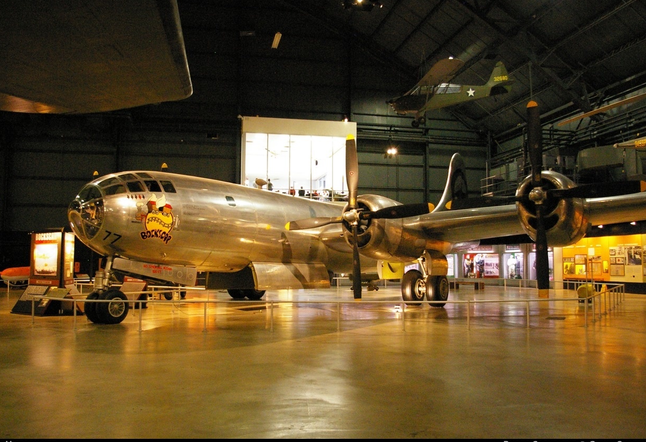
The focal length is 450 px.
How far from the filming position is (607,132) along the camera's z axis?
85.6ft

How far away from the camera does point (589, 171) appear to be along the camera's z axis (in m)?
25.7

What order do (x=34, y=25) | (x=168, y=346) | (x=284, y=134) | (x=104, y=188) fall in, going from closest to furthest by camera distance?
(x=34, y=25), (x=168, y=346), (x=104, y=188), (x=284, y=134)

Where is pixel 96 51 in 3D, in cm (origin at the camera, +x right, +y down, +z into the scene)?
(-164, -122, 330)

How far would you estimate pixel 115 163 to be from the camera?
3268 centimetres

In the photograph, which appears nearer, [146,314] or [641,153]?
[146,314]

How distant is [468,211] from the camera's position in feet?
48.6

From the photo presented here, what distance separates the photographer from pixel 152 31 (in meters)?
3.18

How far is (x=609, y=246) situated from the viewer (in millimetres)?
26310

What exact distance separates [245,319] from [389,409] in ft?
29.0

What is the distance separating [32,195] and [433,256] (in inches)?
1141

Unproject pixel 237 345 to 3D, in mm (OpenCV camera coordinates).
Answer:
(-1636, 2381, 8707)

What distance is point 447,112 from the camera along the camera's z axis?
38745mm

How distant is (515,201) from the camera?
12609 millimetres

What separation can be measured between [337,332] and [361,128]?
27599mm

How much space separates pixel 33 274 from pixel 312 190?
19026mm

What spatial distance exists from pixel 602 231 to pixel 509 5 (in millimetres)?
14120

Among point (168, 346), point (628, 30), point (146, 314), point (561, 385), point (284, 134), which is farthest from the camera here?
point (284, 134)

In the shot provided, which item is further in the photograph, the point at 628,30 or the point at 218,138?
the point at 218,138

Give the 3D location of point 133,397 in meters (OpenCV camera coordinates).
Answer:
(-2.13, 1.98, 5.11)

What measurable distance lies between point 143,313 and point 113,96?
12.3 m

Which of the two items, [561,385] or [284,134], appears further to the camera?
[284,134]

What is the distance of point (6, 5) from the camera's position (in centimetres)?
257
